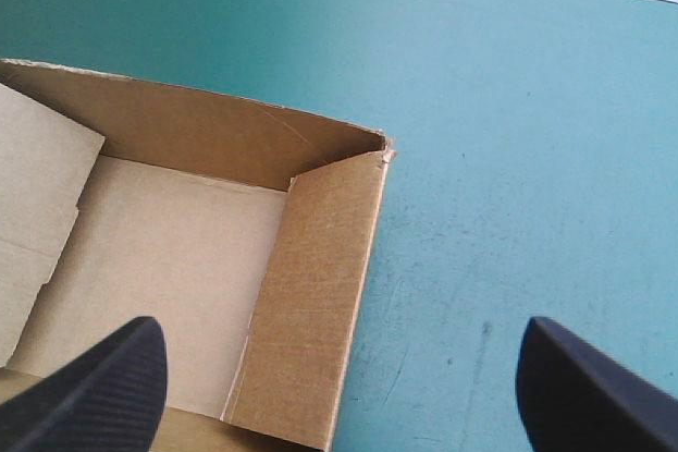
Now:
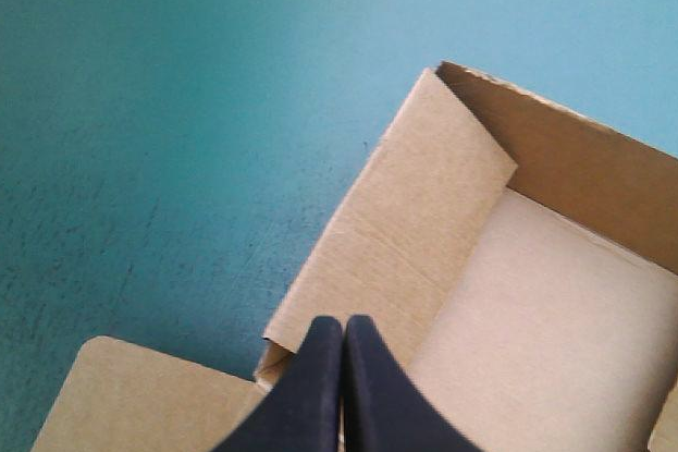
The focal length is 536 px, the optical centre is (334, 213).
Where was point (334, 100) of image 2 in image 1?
[434, 116]
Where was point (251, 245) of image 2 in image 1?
hidden
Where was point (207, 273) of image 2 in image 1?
hidden
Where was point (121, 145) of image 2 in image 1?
hidden
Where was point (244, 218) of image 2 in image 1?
hidden
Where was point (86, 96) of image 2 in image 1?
hidden
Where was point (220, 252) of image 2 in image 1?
hidden
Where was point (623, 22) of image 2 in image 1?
out of view
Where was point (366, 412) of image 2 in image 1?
on the gripper
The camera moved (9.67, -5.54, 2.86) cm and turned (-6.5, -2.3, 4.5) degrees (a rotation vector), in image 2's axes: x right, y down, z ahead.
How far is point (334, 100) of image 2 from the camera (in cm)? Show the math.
In image 1: (434, 116)
Lens distortion: small
Corrected for the turn = (434, 116) rotated by (6.5, 2.3, -4.5) degrees = (449, 42)
Shift in x = 449 - 334 = 115 px
Pixels from centre = 449 - 334 = 115 px
Depth = (focal length · move right - pixels from centre · move ahead) / shift = (536 · 9.67 - 115 · 2.86) / 115 = (5183.12 - 328.9) / 115 = 4854.22 / 115 = 42.2 cm
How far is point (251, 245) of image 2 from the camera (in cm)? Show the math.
In image 1: hidden, so can't triangulate
Depth by eye ≈ 39.4 cm
